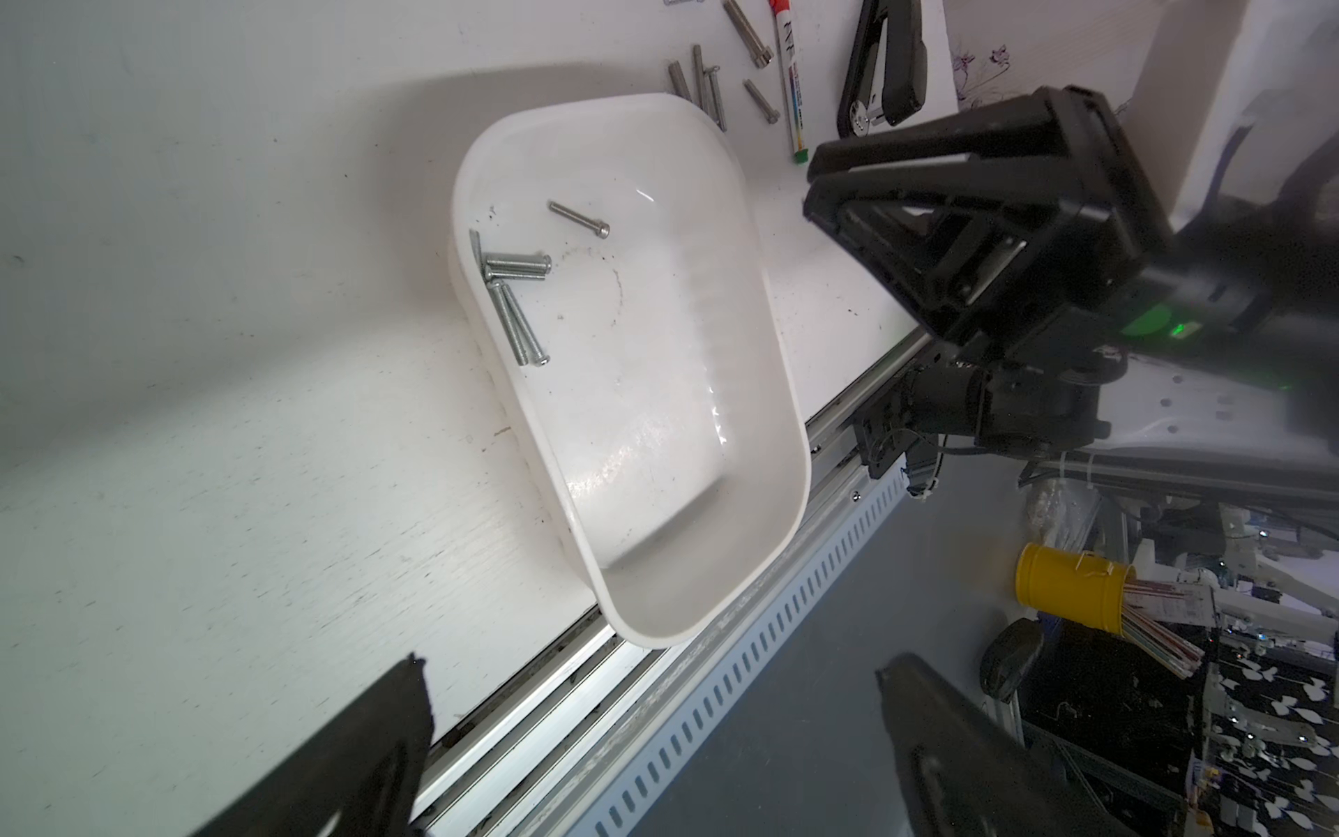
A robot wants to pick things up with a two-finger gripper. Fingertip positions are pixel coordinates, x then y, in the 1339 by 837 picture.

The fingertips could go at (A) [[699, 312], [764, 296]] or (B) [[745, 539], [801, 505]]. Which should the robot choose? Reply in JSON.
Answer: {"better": "A", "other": "finger_hits_object"}

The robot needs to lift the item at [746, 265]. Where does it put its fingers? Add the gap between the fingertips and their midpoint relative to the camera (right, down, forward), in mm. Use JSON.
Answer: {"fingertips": [[444, 350], [522, 351]], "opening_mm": 35, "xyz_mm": [-83, -27, 219]}

